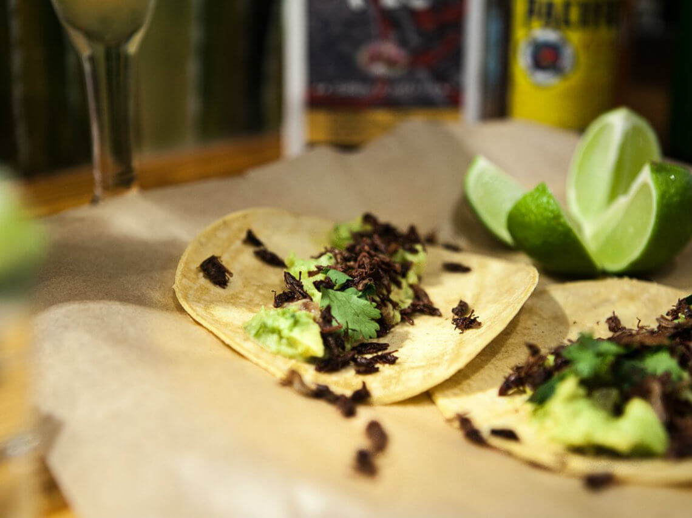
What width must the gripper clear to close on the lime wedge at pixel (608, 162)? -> About 0.029 m across.
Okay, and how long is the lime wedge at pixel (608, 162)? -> It measures roughly 0.054 m.
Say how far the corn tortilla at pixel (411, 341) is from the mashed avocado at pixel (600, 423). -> approx 0.085 m
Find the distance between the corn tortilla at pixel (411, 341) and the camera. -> Approximately 0.403 m.
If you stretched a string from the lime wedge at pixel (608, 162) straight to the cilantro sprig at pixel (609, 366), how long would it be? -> Roughly 0.173 m.
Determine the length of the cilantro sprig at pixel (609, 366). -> Looks like 0.048 m.
